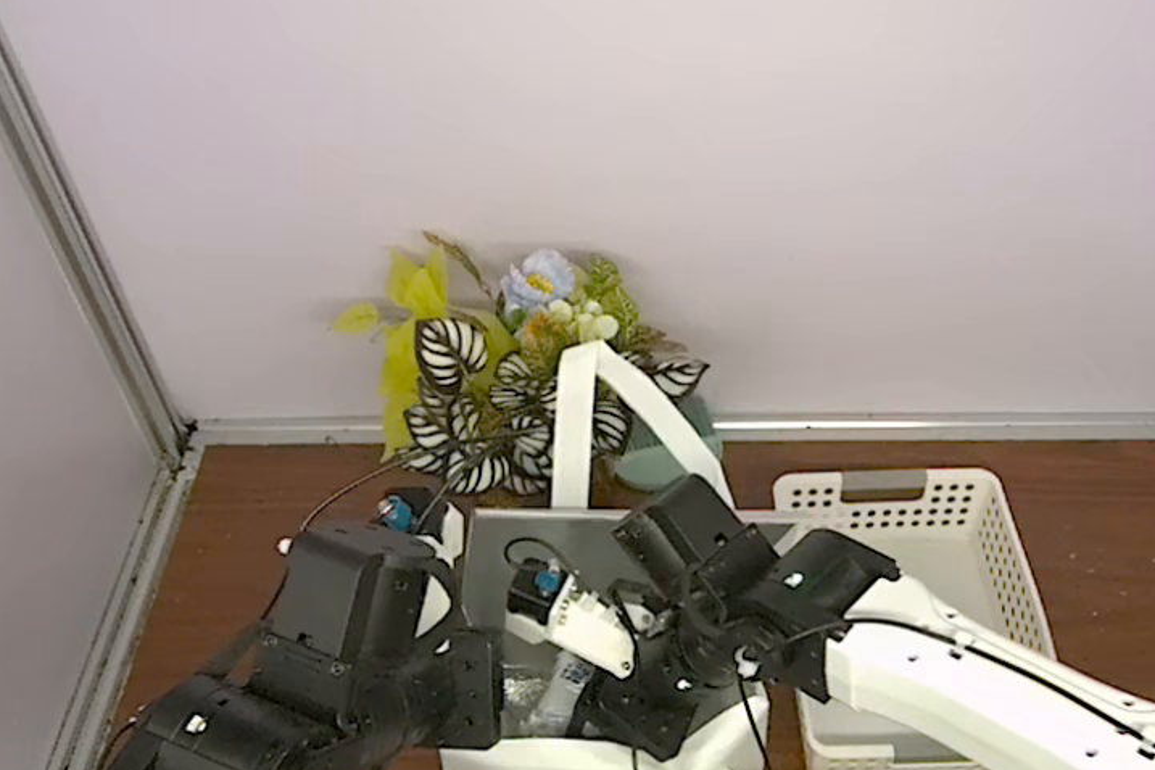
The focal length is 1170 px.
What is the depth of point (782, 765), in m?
0.980
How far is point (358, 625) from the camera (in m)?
0.539
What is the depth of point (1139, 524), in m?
1.164
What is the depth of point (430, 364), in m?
0.912
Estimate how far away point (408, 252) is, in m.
1.093
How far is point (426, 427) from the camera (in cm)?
90.4
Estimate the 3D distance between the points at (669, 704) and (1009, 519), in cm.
45.3
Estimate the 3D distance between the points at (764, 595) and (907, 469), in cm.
53.6
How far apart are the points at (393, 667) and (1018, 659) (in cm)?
30.0
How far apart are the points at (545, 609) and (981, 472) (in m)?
0.519
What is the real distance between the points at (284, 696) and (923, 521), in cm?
72.6
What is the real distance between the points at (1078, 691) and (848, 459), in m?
0.684
